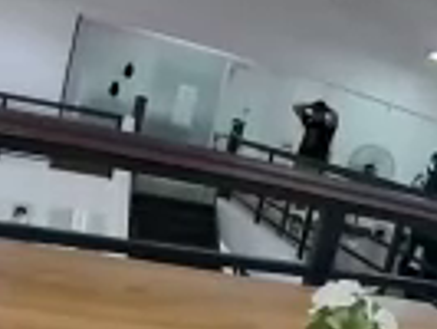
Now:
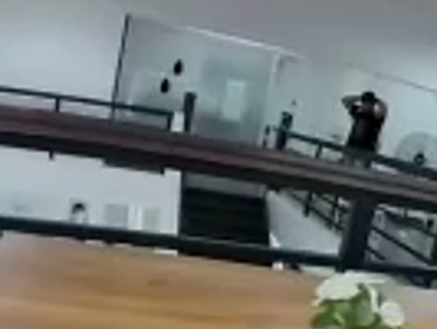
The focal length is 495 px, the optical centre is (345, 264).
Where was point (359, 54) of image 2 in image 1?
[310, 63]
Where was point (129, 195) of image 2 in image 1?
[76, 198]
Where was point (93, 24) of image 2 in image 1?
[44, 23]
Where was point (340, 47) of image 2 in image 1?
[291, 56]
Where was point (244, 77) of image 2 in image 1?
[196, 82]
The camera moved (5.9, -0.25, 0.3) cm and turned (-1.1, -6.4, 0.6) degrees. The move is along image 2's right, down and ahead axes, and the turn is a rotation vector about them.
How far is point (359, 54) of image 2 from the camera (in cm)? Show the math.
Match in image 1: (310, 63)
Lens distortion: too large to triangulate
Estimated depth: about 550.6 cm
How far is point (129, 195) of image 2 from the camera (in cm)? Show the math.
Match in image 1: (76, 198)
Lens distortion: too large to triangulate
Estimated depth: about 456.8 cm
